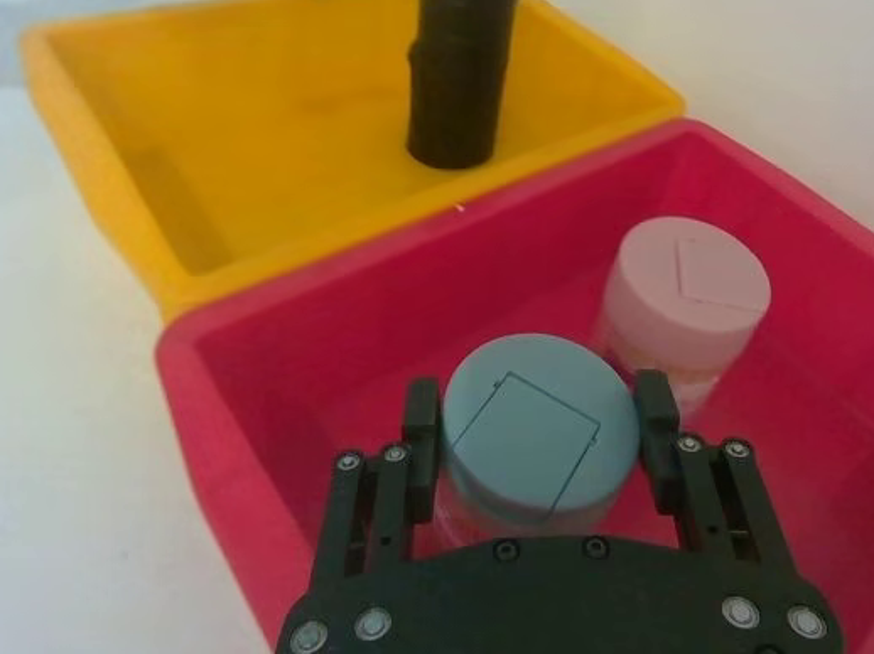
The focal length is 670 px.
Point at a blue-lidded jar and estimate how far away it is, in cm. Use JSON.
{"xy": [532, 434], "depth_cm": 16.1}
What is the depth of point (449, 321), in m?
0.27
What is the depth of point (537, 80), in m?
0.38
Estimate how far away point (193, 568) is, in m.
0.21
